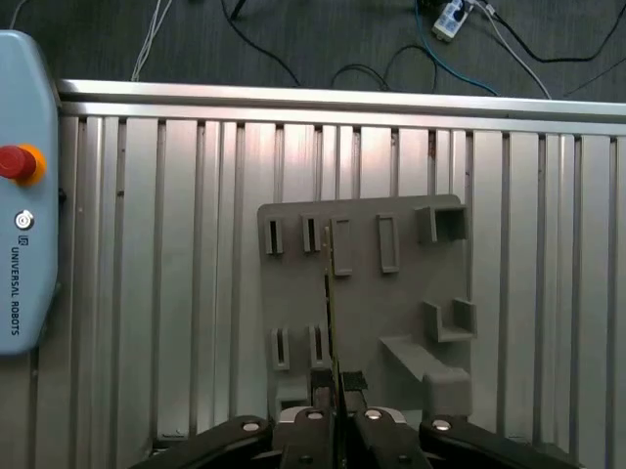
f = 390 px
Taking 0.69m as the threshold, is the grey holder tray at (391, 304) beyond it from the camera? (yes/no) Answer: no
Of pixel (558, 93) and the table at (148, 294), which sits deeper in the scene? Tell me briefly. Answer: Pixel (558, 93) is the more distant one.
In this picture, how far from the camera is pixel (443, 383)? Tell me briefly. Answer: I'd say 0.255m.
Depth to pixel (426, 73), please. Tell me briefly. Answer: It's roughly 1.254m from the lens.
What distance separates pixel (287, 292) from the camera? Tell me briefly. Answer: That's 0.387m.
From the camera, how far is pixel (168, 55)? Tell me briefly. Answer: Looks like 1.217m.
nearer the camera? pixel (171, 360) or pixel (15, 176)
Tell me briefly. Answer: The closer one is pixel (15, 176).
